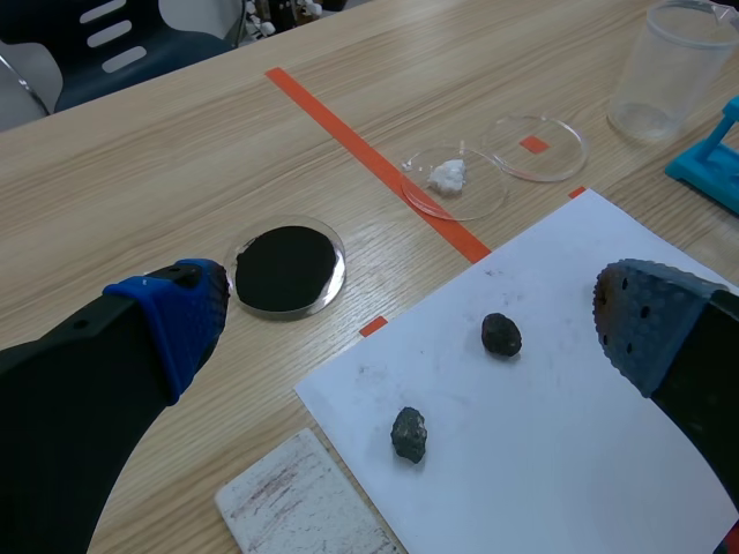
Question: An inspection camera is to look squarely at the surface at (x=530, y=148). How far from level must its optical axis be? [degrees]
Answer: 90 degrees

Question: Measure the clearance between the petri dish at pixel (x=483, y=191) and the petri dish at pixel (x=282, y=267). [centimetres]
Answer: 7 cm

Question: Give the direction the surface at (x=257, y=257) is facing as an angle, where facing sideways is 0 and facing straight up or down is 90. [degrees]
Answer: 88 degrees

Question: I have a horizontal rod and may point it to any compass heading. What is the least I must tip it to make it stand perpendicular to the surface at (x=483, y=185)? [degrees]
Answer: 89 degrees

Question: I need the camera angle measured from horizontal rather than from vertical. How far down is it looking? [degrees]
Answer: 54 degrees

